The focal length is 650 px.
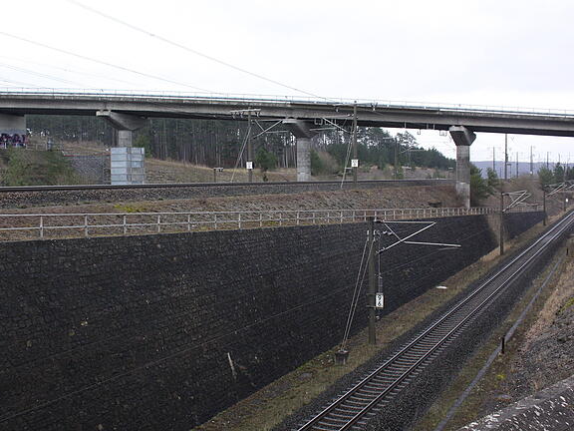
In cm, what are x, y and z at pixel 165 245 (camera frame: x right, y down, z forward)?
(-392, 98, 2082)

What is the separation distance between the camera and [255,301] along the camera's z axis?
2495cm

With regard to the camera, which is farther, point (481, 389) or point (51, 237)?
point (481, 389)

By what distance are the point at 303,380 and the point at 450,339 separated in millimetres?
8503

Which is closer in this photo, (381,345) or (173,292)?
(173,292)

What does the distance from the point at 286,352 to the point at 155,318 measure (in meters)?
8.08

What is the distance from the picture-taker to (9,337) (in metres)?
14.6

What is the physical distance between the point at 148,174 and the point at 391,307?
1449 inches

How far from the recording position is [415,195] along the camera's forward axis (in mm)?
65402

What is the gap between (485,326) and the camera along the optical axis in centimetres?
3241

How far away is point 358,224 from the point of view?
3705 centimetres

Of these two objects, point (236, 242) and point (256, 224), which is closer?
point (236, 242)

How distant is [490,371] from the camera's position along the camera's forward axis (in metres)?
24.3

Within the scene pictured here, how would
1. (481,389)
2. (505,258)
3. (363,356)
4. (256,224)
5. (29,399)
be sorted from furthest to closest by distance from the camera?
1. (505,258)
2. (256,224)
3. (363,356)
4. (481,389)
5. (29,399)

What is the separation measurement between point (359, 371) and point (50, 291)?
12.7 m

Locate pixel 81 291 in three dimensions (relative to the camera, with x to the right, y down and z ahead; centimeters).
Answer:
(-544, 202, 1695)

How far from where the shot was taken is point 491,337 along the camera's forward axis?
30.3 meters

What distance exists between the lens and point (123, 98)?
57746mm

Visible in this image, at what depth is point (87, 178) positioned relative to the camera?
193 feet

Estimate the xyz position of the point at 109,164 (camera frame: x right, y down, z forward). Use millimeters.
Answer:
(-16964, -4894, 61161)

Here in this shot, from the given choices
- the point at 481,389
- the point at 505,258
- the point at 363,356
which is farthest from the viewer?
the point at 505,258

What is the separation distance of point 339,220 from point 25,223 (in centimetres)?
2040

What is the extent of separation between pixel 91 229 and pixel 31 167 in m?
29.4
